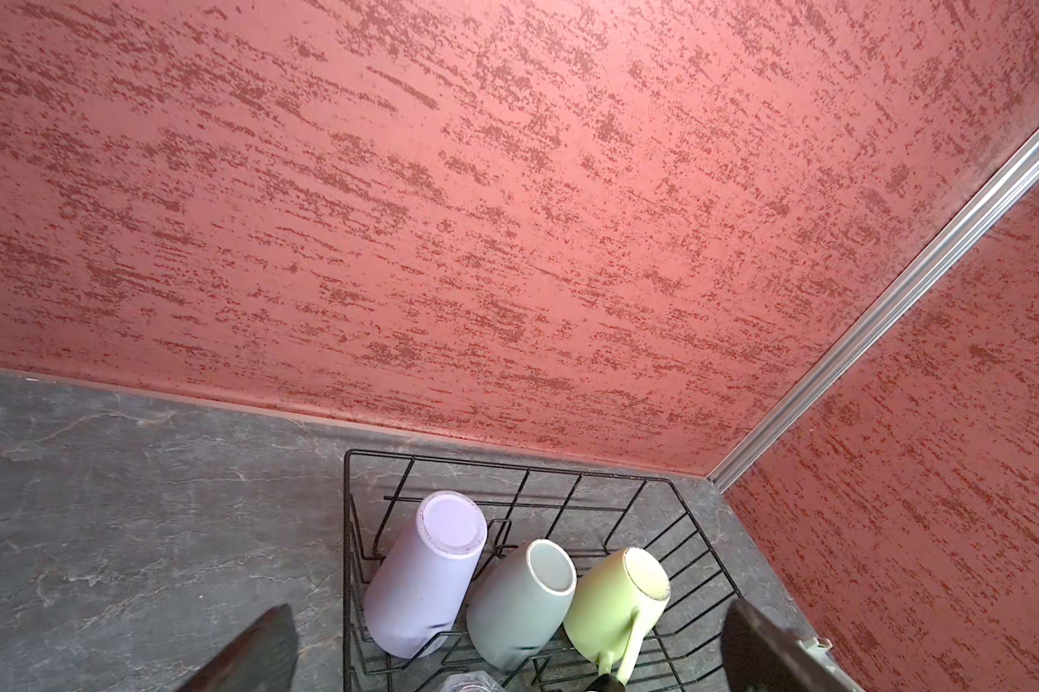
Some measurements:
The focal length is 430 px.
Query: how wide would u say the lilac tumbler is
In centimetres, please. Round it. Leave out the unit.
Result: 7
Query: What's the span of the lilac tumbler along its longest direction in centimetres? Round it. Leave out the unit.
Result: 14
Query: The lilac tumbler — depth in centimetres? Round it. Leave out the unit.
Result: 33
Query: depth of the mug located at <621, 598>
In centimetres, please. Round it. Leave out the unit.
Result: 42
